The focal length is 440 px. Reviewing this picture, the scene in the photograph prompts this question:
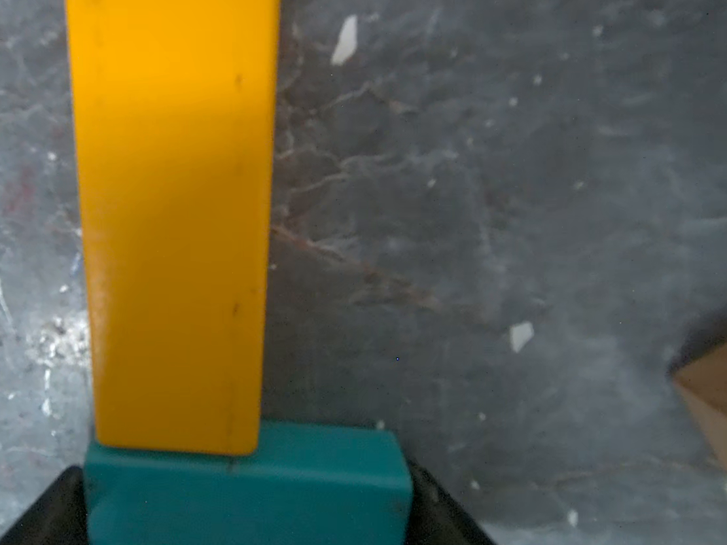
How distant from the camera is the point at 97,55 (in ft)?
0.173

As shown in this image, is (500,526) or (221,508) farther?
(500,526)

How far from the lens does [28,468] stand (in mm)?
88

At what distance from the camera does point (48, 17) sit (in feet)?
0.199

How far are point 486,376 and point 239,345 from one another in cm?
5.2

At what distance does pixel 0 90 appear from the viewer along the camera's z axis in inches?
2.46

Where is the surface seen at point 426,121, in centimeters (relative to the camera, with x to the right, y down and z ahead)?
(1.0, -2.4, 7.9)

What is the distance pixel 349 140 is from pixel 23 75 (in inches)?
2.29

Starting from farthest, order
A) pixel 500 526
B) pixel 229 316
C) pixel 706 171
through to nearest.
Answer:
1. pixel 500 526
2. pixel 706 171
3. pixel 229 316

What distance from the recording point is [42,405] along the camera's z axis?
0.084m

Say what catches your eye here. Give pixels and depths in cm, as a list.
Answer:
- amber bar (169, 148): 5.9 cm
- teal block (245, 508): 8.1 cm

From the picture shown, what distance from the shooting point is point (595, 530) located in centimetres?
11.7

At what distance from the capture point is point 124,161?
5.8cm

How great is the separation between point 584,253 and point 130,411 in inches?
3.40

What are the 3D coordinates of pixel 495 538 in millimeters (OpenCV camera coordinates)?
(27, 55, 114)

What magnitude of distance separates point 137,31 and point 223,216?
27mm

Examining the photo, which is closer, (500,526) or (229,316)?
(229,316)

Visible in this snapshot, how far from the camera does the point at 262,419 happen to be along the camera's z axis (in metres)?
0.094
